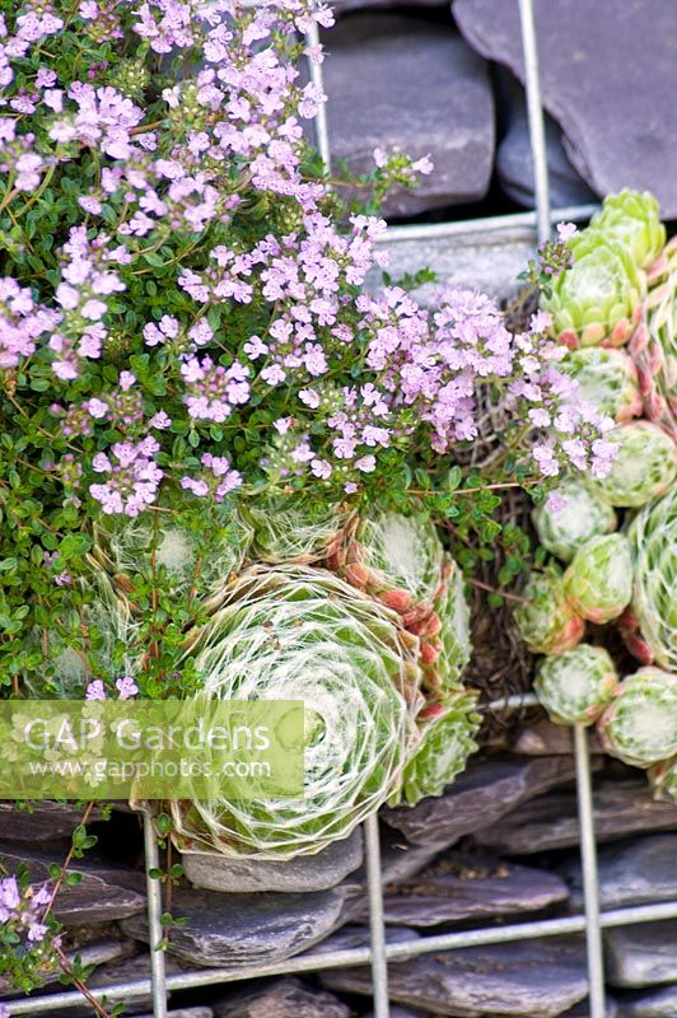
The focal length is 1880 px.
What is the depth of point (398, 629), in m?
0.592
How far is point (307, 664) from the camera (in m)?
0.566
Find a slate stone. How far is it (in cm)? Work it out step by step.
Position in the image: (246, 927)
Edges: (129, 934), (337, 919)
Span in the image = √((337 - 129)² + (934 - 919)²) = 209 px
Physical span ≈ 6.9 cm
Distance from the camera = focal length · physical span / span in the image = 1880 · 6.9 / 209 = 62.1 cm
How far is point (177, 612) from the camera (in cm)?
55.5
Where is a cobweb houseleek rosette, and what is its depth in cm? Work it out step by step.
Position in the image: (334, 692)
Edges: (290, 858), (323, 570)
Span in the image = √((323 - 290)² + (858 - 570)²) = 290 px
Physical span ≈ 8.8 cm
Distance from the camera = focal length · physical span / span in the image = 1880 · 8.8 / 290 = 57.0 cm
